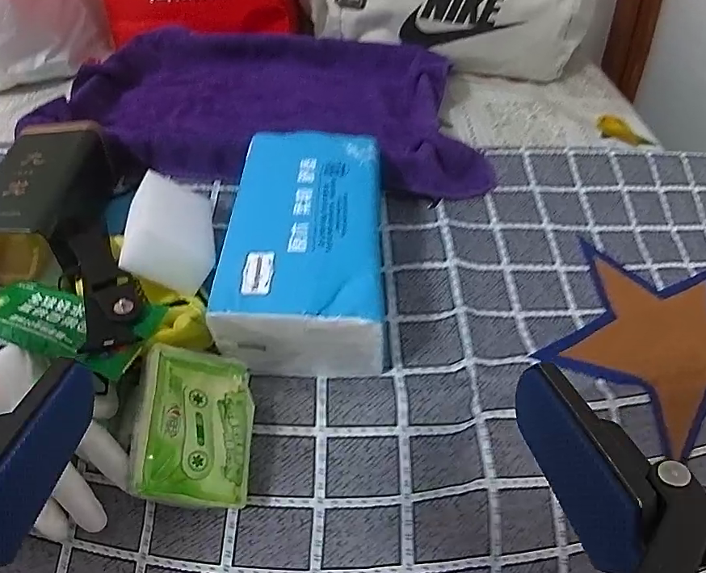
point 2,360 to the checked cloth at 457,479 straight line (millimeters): 248
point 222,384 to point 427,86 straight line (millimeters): 327
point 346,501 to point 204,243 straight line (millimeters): 168
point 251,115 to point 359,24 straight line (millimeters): 161
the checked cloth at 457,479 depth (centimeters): 24
